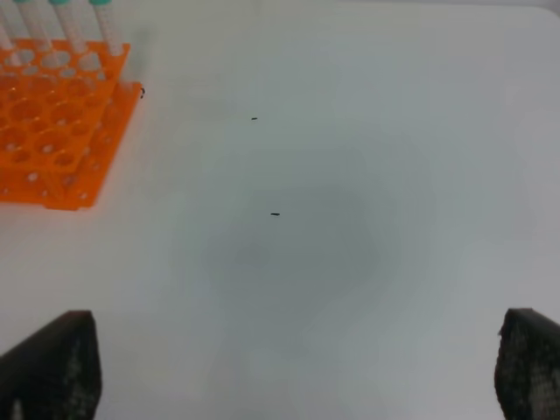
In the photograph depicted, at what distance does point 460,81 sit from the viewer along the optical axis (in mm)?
581

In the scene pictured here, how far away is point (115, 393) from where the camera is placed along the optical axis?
37.5cm

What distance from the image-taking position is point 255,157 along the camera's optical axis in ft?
1.70

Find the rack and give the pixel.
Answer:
(52,131)

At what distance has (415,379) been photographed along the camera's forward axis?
0.38 m

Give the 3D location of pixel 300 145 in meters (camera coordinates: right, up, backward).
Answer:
(0.018, 0.064, -0.525)

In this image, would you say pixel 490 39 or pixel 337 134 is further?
pixel 490 39

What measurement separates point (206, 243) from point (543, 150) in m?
0.33

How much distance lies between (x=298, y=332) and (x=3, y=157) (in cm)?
27.3

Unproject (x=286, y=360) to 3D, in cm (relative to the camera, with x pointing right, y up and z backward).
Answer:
(0.3, -10.8, -38.6)

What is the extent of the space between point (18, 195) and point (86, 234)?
6.6 centimetres

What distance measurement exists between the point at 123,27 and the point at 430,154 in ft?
1.33

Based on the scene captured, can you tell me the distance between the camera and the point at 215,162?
1.685 ft

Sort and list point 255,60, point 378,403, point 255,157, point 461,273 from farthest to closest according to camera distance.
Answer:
point 255,60 → point 255,157 → point 461,273 → point 378,403

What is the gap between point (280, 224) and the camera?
0.47m

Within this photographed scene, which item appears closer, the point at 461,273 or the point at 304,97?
the point at 461,273

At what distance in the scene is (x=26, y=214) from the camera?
477mm

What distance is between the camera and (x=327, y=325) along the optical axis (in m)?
0.40
